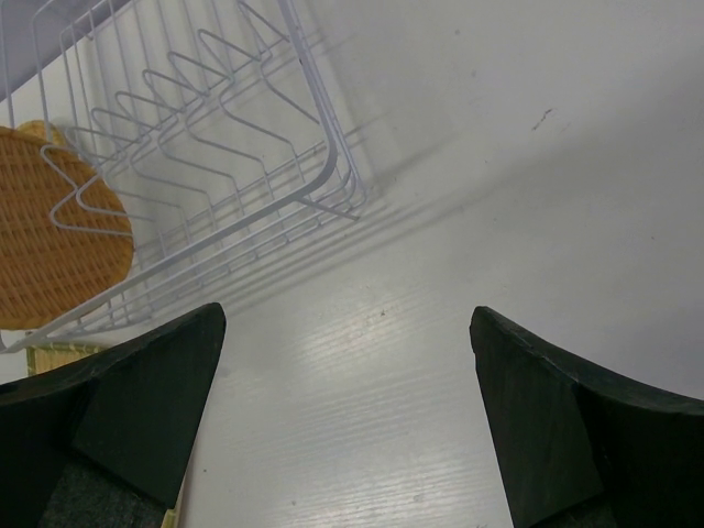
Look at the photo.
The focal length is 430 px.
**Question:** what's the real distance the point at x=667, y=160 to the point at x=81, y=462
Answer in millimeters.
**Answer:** 328 mm

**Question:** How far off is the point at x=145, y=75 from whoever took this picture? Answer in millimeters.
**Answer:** 454 mm

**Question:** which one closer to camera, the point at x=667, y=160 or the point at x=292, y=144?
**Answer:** the point at x=667, y=160

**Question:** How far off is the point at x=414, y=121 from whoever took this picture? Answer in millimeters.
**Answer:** 337 mm

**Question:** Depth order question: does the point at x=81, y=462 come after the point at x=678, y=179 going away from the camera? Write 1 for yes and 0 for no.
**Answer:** 0

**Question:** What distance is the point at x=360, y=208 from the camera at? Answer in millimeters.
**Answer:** 344 mm

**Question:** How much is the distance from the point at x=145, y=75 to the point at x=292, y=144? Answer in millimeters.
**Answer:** 209 mm

